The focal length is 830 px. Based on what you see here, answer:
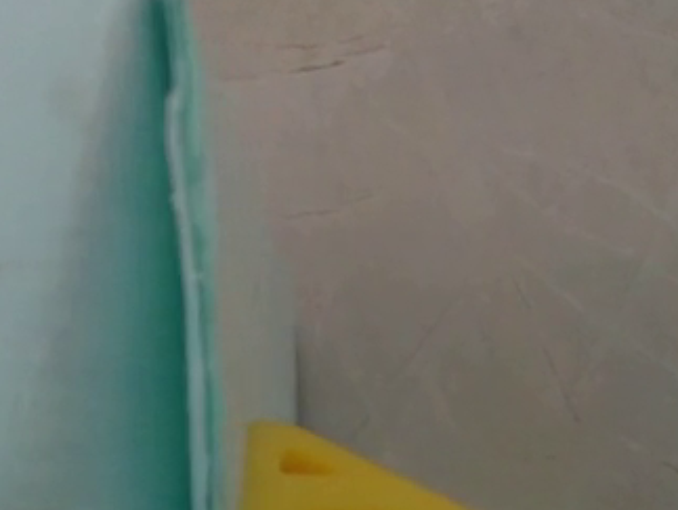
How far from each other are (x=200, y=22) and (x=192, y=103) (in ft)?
0.34

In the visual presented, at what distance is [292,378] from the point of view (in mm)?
144

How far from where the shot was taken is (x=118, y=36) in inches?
2.36

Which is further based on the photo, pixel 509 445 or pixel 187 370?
pixel 509 445

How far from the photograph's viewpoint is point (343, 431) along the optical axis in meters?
0.14

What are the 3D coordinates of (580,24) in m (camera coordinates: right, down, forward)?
(0.039, -0.038, 0.138)

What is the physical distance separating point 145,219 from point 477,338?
0.290ft

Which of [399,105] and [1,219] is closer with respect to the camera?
[1,219]

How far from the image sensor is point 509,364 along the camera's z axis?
138 millimetres

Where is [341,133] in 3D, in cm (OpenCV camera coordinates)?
(0.0, -2.2, 14.9)

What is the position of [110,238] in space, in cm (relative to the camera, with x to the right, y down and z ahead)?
(-1.6, -0.1, 5.8)

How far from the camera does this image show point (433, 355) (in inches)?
5.57

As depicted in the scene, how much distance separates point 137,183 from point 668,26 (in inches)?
4.08

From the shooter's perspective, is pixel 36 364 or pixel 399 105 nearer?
pixel 36 364

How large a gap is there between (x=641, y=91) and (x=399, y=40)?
4.0 centimetres

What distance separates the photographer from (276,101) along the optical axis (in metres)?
0.15

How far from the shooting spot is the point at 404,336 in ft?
0.47

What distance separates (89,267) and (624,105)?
0.10 m

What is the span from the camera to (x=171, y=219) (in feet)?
0.20

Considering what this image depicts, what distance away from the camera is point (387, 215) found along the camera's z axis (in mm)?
146

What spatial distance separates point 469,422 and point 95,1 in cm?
9.9
